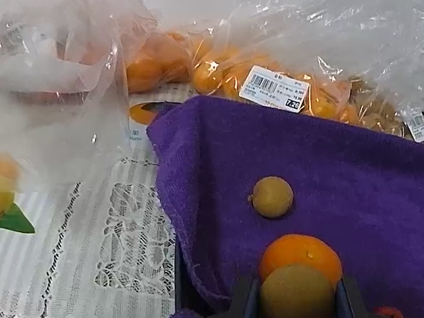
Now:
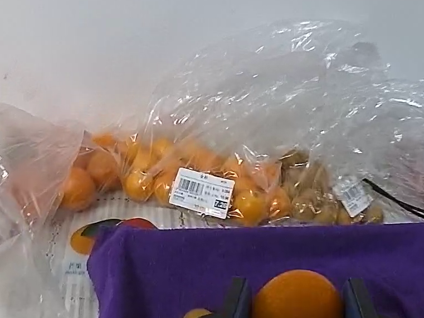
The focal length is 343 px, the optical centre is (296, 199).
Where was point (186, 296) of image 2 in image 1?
[256, 173]
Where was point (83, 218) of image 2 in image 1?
[143, 97]
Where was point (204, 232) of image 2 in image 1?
[281, 113]
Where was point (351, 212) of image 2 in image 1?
[416, 138]
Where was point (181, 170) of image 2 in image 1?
[255, 67]
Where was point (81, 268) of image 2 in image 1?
[138, 135]
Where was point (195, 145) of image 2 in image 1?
[269, 50]
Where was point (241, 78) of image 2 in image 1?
[320, 1]
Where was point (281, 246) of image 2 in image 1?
[355, 146]
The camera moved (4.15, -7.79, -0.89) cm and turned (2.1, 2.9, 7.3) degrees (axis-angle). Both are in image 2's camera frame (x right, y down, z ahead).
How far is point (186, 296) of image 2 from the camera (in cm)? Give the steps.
Same point in image 1: (256, 173)
Lens distortion: too large to triangulate
Depth by eye ≈ 23.9 cm
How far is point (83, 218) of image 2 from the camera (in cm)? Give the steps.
Same point in image 1: (143, 97)
Lens distortion: too large to triangulate
Depth by eye ≈ 27.5 cm
